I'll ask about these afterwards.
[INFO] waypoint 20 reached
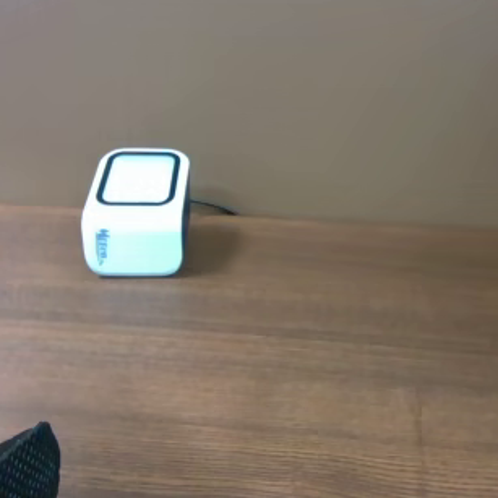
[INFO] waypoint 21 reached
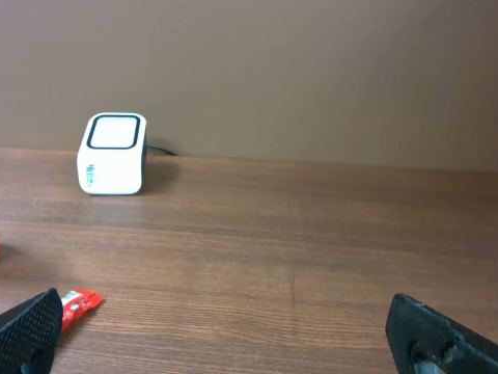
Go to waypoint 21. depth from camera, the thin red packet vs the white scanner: closer
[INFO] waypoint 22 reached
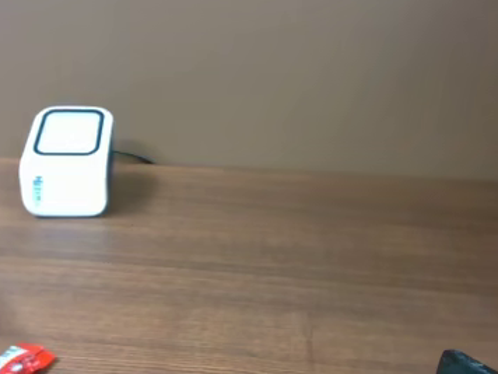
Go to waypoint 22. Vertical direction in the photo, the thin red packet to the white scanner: up.
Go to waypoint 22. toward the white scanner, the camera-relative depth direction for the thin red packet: farther
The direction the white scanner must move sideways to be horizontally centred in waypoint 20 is right.
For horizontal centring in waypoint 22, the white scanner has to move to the right.
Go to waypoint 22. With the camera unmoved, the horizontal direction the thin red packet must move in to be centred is right.
